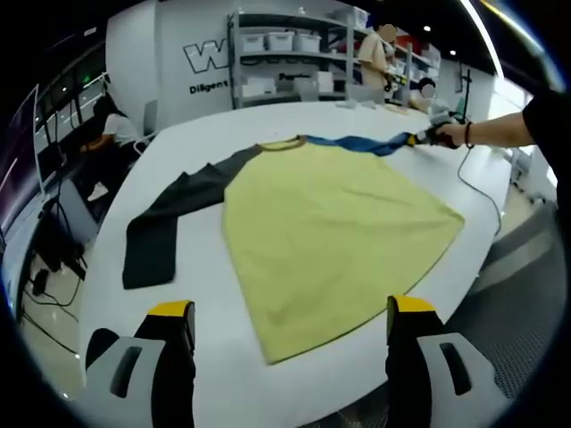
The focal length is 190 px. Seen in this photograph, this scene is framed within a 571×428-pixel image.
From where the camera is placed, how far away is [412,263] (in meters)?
0.194

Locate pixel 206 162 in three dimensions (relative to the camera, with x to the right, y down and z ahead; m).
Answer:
(-0.197, -0.122, 0.409)

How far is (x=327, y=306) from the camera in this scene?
0.166 m

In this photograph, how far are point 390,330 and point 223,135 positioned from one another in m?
0.649

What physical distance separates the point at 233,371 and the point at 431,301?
217 mm

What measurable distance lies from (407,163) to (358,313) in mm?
409

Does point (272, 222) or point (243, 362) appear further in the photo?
point (272, 222)

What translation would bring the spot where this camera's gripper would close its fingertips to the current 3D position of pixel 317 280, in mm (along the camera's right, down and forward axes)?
(32, 19, 65)

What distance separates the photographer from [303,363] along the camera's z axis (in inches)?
4.95

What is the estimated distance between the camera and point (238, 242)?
230 millimetres

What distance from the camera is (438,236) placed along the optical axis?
0.730 feet

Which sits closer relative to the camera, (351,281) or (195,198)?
(351,281)

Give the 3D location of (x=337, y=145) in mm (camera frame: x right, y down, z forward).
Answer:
(120, -170, 442)

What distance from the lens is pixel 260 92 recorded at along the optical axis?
1.860m

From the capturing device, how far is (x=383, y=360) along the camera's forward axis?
11.8 cm

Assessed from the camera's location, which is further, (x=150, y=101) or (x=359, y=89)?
(x=150, y=101)

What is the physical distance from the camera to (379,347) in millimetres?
129

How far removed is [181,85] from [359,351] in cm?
284.2

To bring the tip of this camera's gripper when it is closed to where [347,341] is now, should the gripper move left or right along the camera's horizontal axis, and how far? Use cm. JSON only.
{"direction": "right", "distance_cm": 5.5}

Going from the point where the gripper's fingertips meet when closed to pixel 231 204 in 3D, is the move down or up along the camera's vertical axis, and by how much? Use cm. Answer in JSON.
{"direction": "up", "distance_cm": 6.5}

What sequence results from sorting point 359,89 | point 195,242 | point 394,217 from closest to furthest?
point 195,242 < point 394,217 < point 359,89

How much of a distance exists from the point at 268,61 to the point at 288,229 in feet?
9.319

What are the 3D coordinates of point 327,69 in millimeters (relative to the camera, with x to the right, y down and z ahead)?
(627, -2352, 2399)

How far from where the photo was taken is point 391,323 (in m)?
0.076

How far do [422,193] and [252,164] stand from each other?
13.87 inches

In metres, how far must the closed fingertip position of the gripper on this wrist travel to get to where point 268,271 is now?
0.078

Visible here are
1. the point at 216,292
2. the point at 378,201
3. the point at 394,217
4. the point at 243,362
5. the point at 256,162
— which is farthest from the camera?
the point at 256,162
